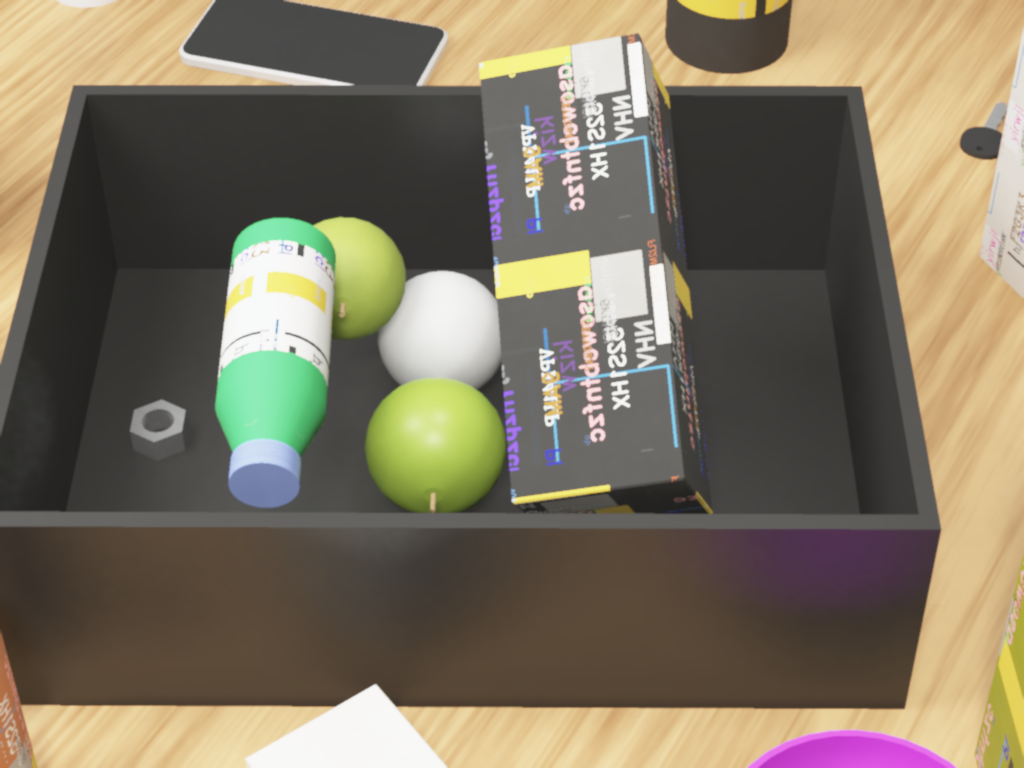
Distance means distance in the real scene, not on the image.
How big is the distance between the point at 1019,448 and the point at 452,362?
286mm

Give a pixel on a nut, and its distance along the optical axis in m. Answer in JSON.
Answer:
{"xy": [158, 420], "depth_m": 1.069}

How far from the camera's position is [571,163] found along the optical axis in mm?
926

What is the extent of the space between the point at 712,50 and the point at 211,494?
1.439 ft

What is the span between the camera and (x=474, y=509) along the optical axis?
3.386ft

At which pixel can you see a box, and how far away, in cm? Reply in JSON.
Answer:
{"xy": [592, 284], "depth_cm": 90.7}

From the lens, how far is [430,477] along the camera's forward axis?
987 millimetres

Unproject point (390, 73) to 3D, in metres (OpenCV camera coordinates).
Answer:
(-0.073, -0.186, 1.277)

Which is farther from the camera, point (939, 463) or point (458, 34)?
point (458, 34)

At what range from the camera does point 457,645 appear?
92.0 cm

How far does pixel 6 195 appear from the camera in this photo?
1.210 meters

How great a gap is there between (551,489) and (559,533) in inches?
0.96

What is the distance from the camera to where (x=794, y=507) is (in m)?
1.032

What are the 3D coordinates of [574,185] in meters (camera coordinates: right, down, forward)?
(0.027, -0.086, 0.922)

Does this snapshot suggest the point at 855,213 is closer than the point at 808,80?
Yes

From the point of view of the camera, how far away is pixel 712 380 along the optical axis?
109.5 cm

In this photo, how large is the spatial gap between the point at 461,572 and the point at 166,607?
0.419ft

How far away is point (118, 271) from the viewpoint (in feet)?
3.799

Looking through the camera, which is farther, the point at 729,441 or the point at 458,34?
the point at 458,34
